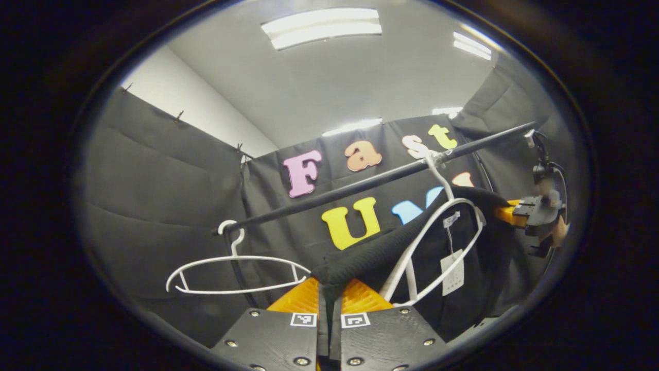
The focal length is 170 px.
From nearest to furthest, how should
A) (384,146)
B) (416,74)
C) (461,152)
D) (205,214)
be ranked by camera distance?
1. (461,152)
2. (205,214)
3. (384,146)
4. (416,74)

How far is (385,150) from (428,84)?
1785mm

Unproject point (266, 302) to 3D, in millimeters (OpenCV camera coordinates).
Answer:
(-387, 807, 735)

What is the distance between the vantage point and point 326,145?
1177 mm

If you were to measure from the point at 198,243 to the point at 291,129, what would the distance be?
2.241 metres

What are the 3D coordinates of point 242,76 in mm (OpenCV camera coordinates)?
(-996, -1455, 1263)

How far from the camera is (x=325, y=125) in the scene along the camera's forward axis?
7.943 feet

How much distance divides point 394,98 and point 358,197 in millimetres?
1976

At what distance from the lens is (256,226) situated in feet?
3.318

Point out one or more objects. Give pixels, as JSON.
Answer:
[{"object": "black knit garment", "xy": [381, 253]}]

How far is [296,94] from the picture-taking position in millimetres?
1759

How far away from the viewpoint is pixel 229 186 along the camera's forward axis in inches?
38.57

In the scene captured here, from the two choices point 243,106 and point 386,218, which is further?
point 243,106

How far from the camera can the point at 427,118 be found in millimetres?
1076

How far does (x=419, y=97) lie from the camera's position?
1.843 m

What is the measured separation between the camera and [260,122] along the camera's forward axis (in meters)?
2.068

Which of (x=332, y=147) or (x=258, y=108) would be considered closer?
(x=332, y=147)

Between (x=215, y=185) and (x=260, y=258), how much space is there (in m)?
0.788
